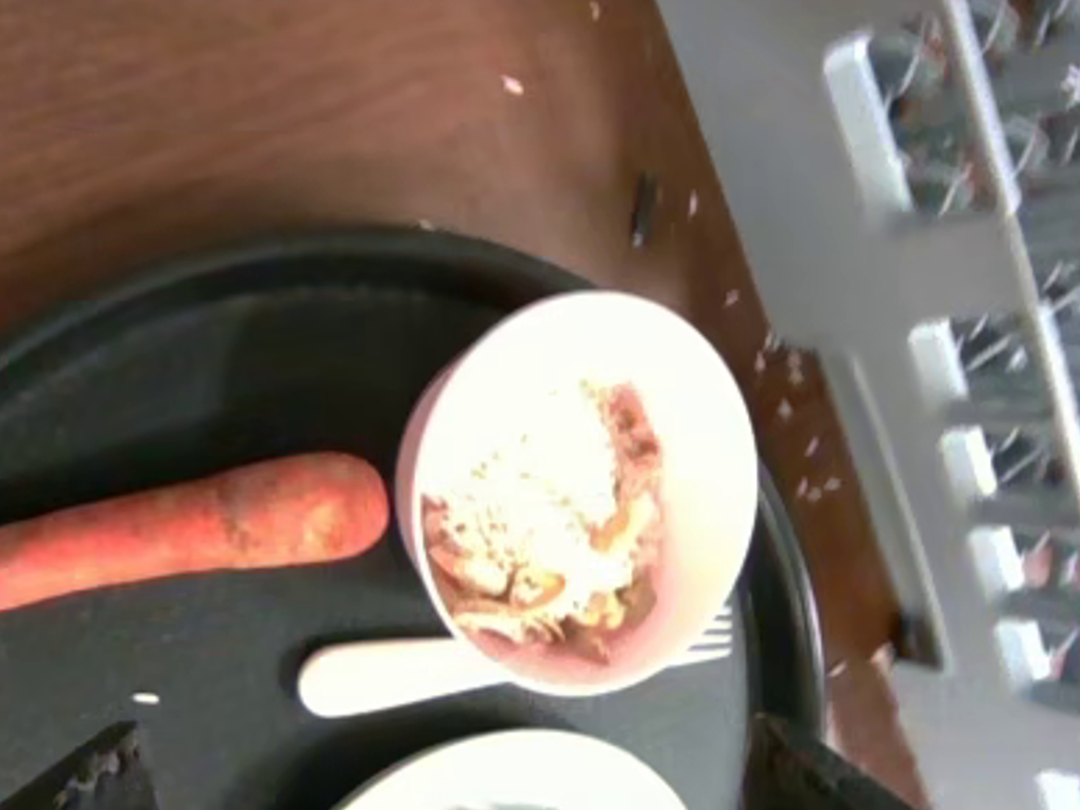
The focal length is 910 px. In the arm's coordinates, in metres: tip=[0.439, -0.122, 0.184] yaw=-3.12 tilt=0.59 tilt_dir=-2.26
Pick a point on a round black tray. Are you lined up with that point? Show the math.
Round black tray: at (265, 349)
Spot straight below the gripper: (209, 554)
Error right in the image ~ 0.020 m
Error up in the image ~ 0.059 m
Image right, in the arm's axes = (cos(yaw), sin(yaw)) = (cos(-3.12), sin(-3.12)) = (-1.000, -0.022)
Image up, in the arm's axes = (-sin(yaw), cos(yaw)) = (0.022, -1.000)
Move = error right * image right + error up * image up = 0.020 * (-1.000, -0.022) + 0.059 * (0.022, -1.000) = (-0.019, -0.059) m
Target = tip + move = (0.439, -0.122) + (-0.019, -0.059) = (0.420, -0.181) m
Length of the move = sqrt((-0.019)**2 + (-0.059)**2) = 0.062 m
Lined up (within 0.02 m)? 0.062 >= 0.02, so no
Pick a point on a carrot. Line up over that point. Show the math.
Carrot: at (290, 513)
Spot straight below the gripper: (209, 554)
Error right in the image ~ 0.021 m
Error up in the image ~ 0.011 m
Image right, in the arm's axes = (cos(yaw), sin(yaw)) = (cos(-3.12), sin(-3.12)) = (-1.000, -0.022)
Image up, in the arm's axes = (-sin(yaw), cos(yaw)) = (0.022, -1.000)
Move = error right * image right + error up * image up = 0.021 * (-1.000, -0.022) + 0.011 * (0.022, -1.000) = (-0.021, -0.011) m
Target = tip + move = (0.439, -0.122) + (-0.021, -0.011) = (0.418, -0.133) m
Length of the move = sqrt((-0.021)**2 + (-0.011)**2) = 0.024 m
Already lined up (within 0.02 m)? 0.024 >= 0.02, so no
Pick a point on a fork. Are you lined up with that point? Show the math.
Fork: at (363, 677)
Spot straight below the gripper: (209, 554)
Error right in the image ~ 0.051 m
Error up in the image ~ -0.045 m
Image right, in the arm's axes = (cos(yaw), sin(yaw)) = (cos(-3.12), sin(-3.12)) = (-1.000, -0.022)
Image up, in the arm's axes = (-sin(yaw), cos(yaw)) = (0.022, -1.000)
Move = error right * image right + error up * image up = 0.051 * (-1.000, -0.022) + (-0.045) * (0.022, -1.000) = (-0.052, 0.044) m
Target = tip + move = (0.439, -0.122) + (-0.052, 0.044) = (0.387, -0.078) m
Length of the move = sqrt((-0.052)**2 + 0.044**2) = 0.068 m
Lined up (within 0.02 m)? 0.068 >= 0.02, so no
